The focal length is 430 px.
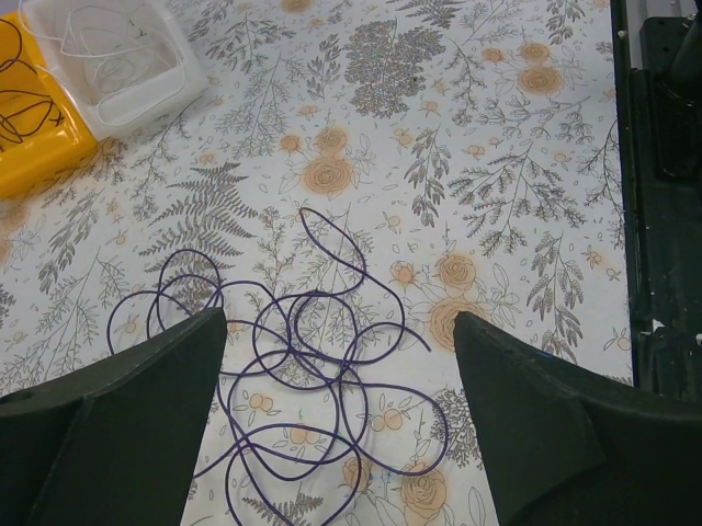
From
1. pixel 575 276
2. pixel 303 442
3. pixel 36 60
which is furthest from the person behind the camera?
pixel 36 60

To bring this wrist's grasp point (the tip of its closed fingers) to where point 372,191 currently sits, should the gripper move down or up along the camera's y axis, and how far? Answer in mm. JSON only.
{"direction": "up", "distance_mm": 82}

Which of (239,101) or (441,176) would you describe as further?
(239,101)

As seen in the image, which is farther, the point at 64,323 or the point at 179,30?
the point at 179,30

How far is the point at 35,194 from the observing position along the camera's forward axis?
0.415 metres

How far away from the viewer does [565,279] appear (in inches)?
11.80

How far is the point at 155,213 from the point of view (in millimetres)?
382

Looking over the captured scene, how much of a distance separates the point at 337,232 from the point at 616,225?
0.209 metres

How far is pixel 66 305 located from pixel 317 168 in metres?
0.238

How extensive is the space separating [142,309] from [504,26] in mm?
446

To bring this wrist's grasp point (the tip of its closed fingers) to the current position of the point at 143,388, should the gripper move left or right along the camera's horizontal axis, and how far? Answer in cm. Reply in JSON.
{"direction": "left", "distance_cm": 4.0}

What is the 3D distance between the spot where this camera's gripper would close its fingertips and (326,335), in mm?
158

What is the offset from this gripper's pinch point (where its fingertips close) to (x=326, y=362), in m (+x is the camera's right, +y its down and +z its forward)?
(-0.010, 0.047, 0.145)

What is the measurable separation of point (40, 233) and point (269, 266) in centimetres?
22.7

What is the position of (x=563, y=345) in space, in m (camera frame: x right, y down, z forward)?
(0.144, 0.051, 0.278)

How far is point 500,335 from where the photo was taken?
0.374 ft

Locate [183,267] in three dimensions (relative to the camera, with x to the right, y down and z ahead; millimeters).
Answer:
(-129, 1, 349)

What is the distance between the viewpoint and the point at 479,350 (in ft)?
0.396

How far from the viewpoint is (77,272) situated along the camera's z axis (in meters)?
0.361

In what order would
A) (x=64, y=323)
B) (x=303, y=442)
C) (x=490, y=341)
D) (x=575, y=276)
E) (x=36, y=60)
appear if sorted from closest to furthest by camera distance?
(x=490, y=341) < (x=303, y=442) < (x=575, y=276) < (x=64, y=323) < (x=36, y=60)

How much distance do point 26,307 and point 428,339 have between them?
0.325m

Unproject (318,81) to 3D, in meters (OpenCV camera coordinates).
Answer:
(-0.024, -0.190, 0.440)

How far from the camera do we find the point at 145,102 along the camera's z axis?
1.332 ft

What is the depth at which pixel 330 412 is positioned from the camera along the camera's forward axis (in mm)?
278

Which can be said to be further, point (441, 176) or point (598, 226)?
point (441, 176)

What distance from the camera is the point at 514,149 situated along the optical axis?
362 mm

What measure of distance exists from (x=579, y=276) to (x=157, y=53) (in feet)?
1.568
